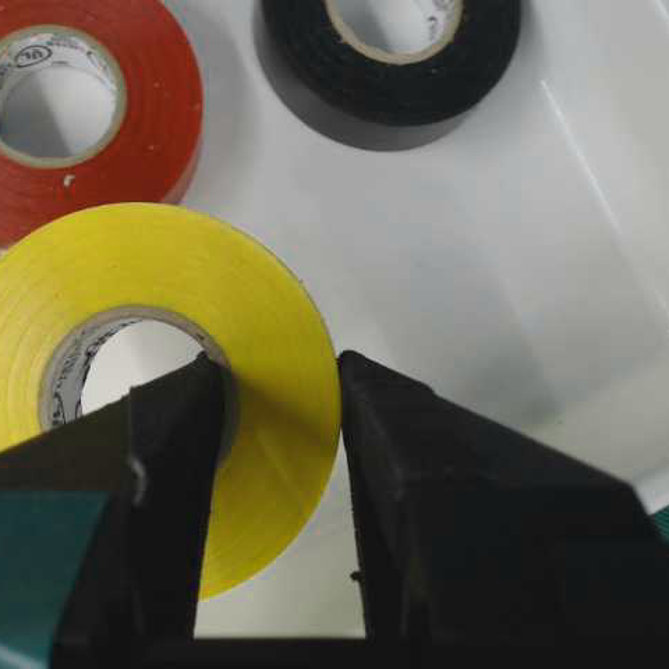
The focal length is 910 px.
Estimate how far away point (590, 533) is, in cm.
8.1
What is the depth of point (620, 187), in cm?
25.2
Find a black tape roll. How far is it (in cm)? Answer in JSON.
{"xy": [386, 101], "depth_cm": 23.1}
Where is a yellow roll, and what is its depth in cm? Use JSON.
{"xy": [105, 268], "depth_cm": 14.7}
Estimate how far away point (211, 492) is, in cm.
14.2
